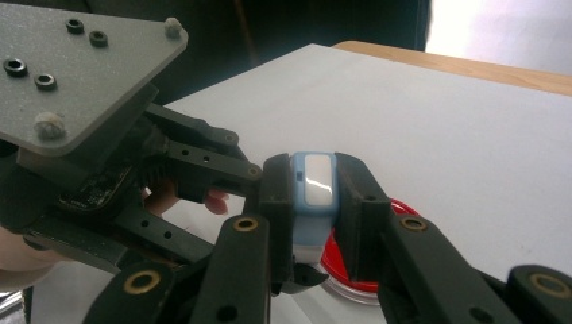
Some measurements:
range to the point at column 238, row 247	6 centimeters
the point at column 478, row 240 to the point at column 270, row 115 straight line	27 centimeters
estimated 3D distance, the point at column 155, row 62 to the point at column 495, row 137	30 centimeters
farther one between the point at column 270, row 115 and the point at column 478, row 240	the point at column 270, row 115
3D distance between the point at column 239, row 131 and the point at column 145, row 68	28 centimeters
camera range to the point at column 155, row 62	9 centimeters
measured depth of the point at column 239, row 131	37 centimeters
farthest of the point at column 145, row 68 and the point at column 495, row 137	the point at column 495, row 137
